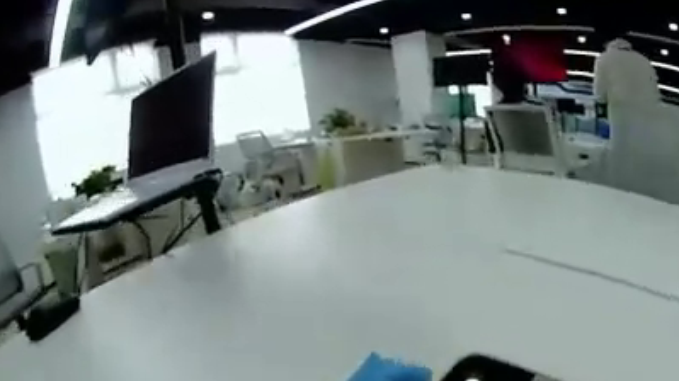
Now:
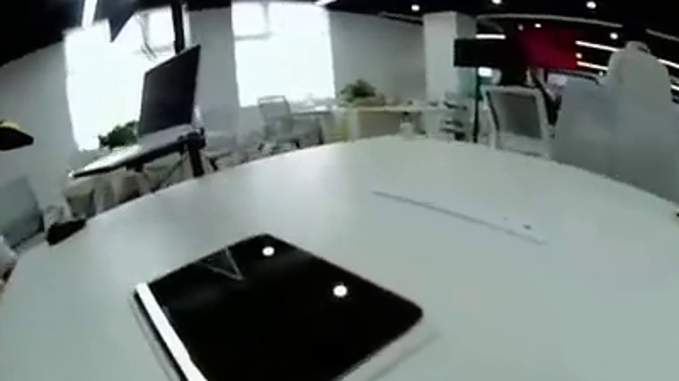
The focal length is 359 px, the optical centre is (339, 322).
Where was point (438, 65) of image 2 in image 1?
[410, 87]
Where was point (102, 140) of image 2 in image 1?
[78, 188]
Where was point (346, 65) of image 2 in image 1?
[319, 94]
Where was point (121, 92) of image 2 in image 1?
[96, 134]
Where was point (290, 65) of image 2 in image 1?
[263, 99]
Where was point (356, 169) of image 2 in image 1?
[450, 215]
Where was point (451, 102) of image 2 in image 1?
[433, 124]
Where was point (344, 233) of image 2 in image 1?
[573, 341]
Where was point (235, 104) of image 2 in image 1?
[211, 143]
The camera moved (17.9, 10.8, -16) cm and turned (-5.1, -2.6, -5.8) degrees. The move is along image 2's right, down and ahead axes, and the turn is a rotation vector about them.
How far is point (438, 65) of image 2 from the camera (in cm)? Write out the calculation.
Same point in image 1: (410, 87)
Lens distortion: too large to triangulate
Estimated depth ≈ 465.0 cm
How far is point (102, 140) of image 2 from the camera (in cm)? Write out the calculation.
Same point in image 1: (78, 188)
Lens distortion: too large to triangulate
Estimated depth ≈ 212.7 cm
